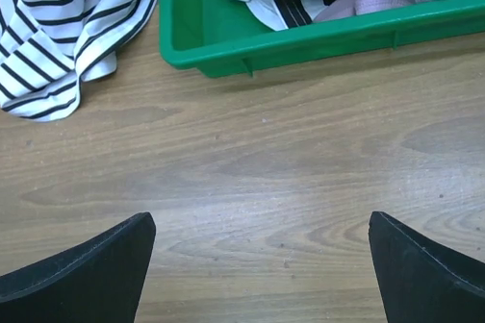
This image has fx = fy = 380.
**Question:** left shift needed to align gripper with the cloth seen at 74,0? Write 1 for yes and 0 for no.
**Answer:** 1

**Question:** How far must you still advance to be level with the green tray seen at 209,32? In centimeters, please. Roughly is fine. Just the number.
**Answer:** 26

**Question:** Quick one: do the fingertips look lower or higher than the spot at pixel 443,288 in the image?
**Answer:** higher

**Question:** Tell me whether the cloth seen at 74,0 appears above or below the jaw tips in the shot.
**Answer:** above

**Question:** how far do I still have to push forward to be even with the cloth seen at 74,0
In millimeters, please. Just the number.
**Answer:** 274

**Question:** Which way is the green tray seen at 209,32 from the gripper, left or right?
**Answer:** left

